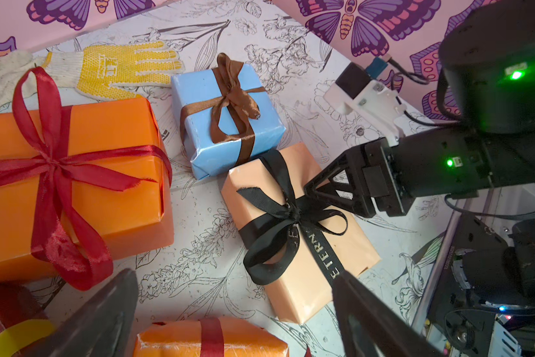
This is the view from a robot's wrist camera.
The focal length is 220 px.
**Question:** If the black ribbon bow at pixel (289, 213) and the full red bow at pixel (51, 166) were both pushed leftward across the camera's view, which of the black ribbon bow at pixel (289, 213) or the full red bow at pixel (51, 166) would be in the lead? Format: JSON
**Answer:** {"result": "the full red bow"}

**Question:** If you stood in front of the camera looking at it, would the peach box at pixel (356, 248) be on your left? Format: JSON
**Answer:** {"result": "yes"}

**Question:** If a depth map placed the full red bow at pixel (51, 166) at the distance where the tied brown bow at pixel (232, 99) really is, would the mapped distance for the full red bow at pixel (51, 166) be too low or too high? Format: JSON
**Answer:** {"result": "too high"}

